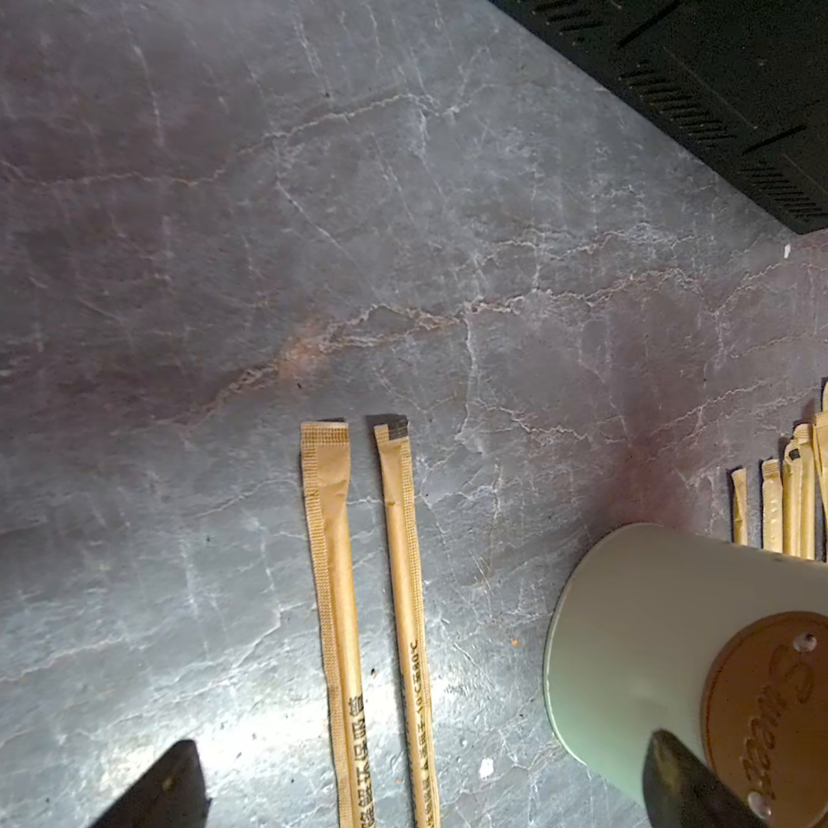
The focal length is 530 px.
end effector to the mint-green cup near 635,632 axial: 3.1 inches
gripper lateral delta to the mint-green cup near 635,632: Right 3.0 inches
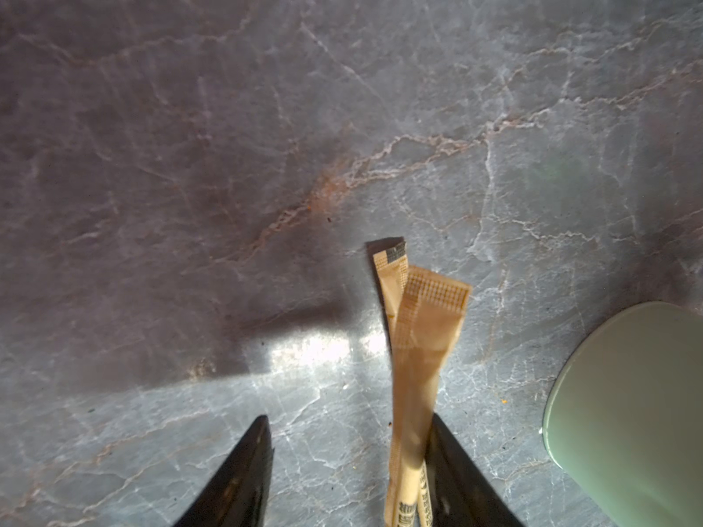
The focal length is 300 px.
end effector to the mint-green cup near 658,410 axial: 0.7 inches
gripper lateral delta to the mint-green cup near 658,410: Right 4.9 inches
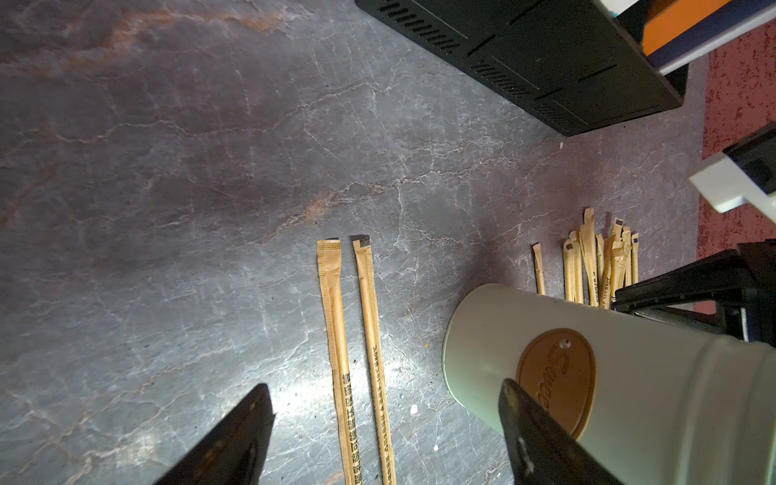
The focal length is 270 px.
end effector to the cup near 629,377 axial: 1.0 inches
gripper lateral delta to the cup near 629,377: Right 4.6 inches
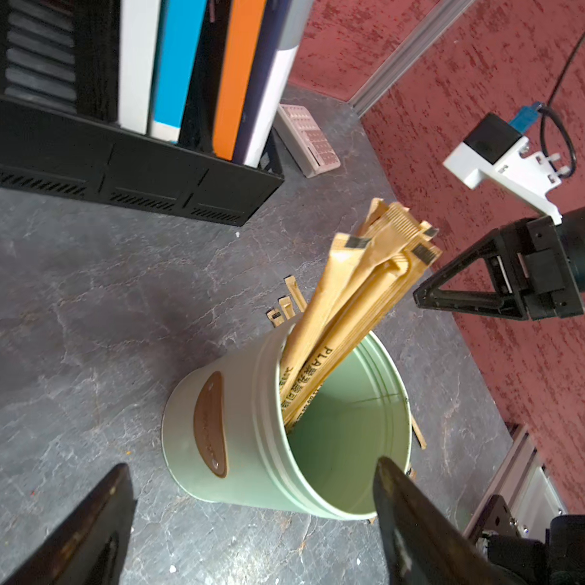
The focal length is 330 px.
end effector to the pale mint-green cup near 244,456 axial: 2.2 inches
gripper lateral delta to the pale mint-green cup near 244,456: Left 0.2 inches
